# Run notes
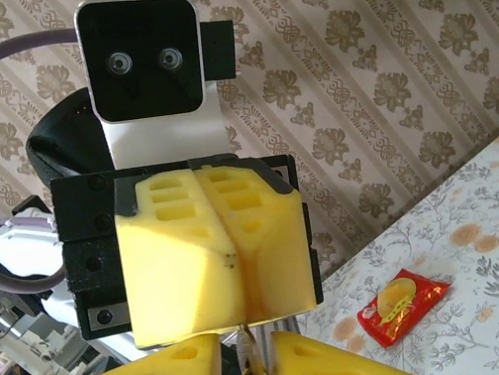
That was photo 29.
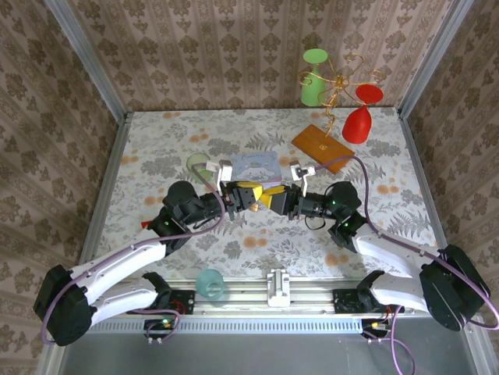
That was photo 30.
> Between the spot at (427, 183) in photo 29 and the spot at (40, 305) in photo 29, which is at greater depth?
The spot at (427, 183) in photo 29.
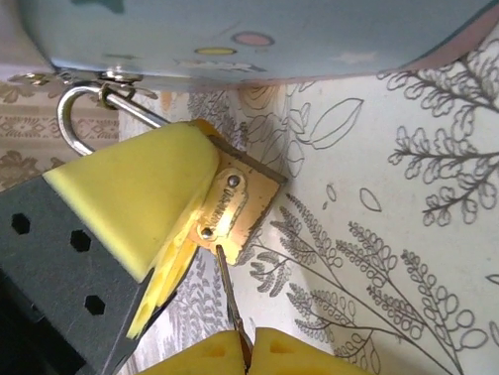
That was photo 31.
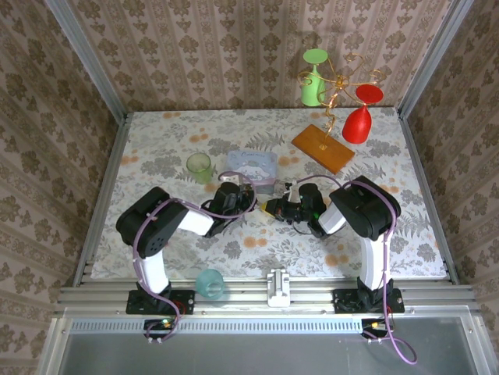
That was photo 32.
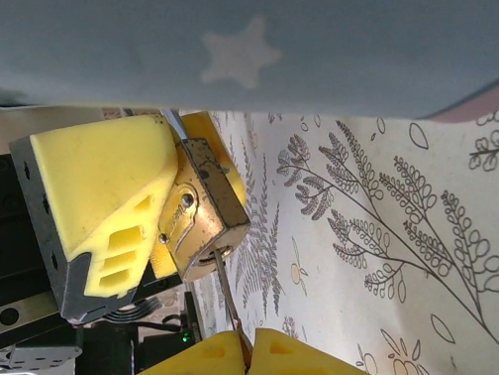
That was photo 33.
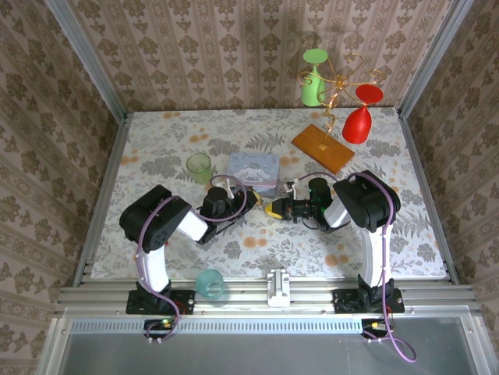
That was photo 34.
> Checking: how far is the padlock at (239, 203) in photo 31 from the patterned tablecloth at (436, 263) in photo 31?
2.2 inches.
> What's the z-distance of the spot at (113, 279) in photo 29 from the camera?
5.8 inches.
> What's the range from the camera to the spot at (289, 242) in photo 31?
4.3 inches.
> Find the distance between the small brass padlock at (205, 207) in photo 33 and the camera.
3.4 inches.
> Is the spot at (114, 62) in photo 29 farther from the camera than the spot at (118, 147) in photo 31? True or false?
True.
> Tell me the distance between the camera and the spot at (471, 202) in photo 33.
2.6 inches.
